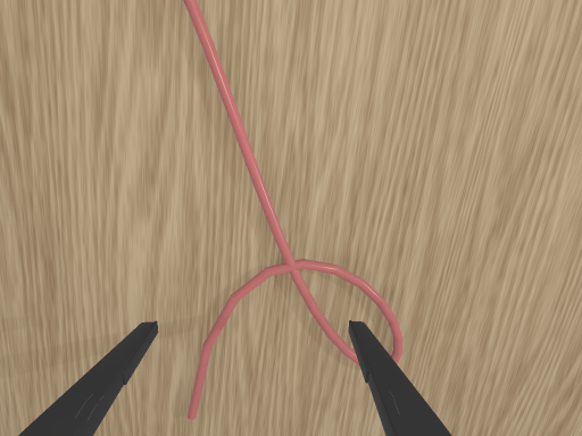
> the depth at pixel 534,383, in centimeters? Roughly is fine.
18 cm.
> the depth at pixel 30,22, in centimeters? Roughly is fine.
12 cm.
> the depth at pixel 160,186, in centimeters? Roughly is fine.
14 cm.
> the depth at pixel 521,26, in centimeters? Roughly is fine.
13 cm.
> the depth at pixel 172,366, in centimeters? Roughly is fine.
16 cm.
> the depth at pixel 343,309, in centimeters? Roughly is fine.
16 cm.
